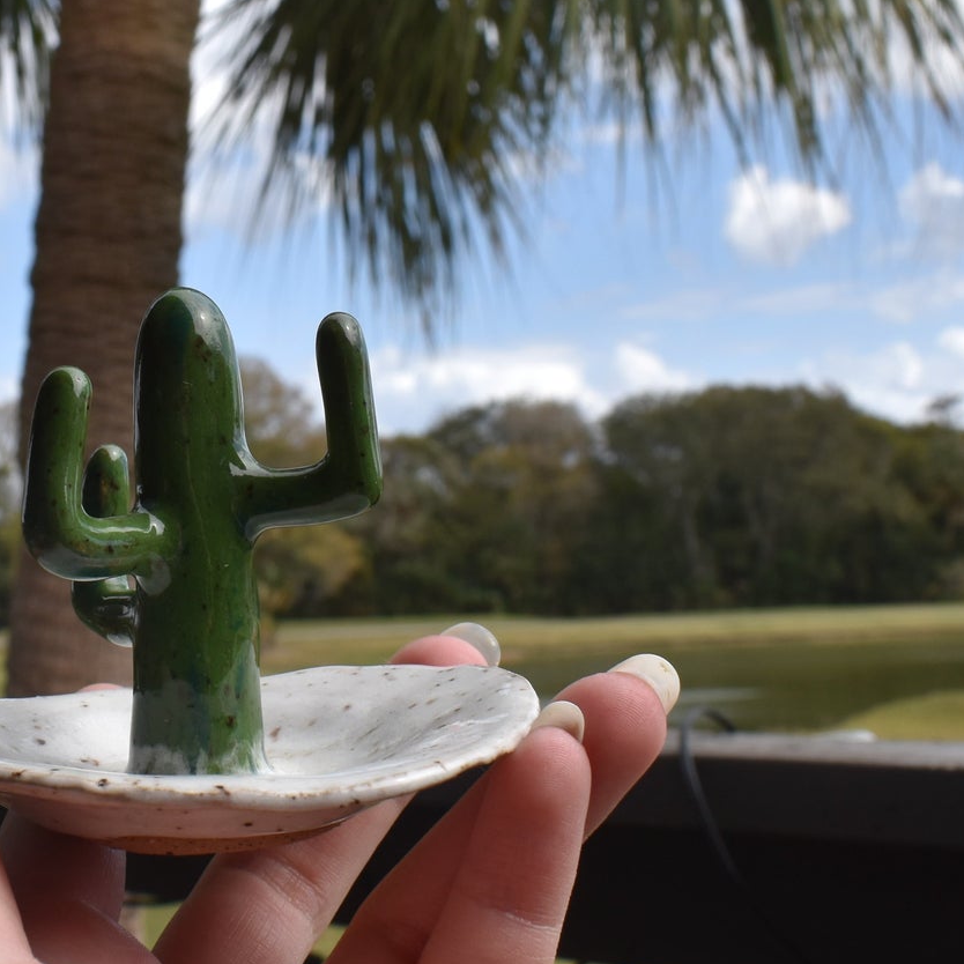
Report the point-to-point distance between the ceramic ring dish at (206, 627) and point (769, 780). (Unit: millimetres)
173
how far away is point (520, 926) from point (827, 820)
(Unit: millimetres)
132
Which is the more distant of the ceramic ring dish at (206, 627) and point (769, 780)?
point (769, 780)
Guess how far point (629, 718) is from the lens. (Unit: millimetres)
336
Which would the camera see as farther away: point (827, 820) or point (520, 926)?
point (827, 820)
